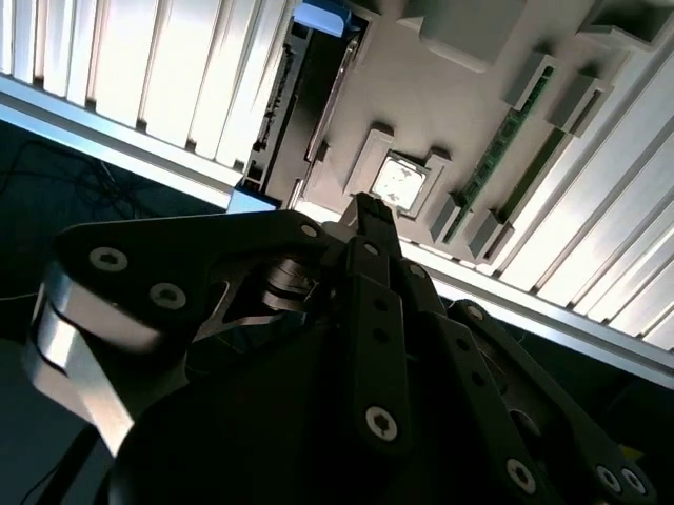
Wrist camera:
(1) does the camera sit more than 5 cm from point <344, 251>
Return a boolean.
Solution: True
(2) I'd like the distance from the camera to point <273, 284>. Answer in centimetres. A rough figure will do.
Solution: The camera is 12 cm from point <273, 284>.
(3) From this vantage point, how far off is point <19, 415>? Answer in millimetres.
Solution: About 1411 mm.
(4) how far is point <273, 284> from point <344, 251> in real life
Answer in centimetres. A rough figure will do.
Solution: It's about 2 cm.
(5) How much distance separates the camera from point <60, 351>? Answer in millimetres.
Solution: Somewhere near 78 mm.
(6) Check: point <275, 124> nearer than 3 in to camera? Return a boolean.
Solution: False
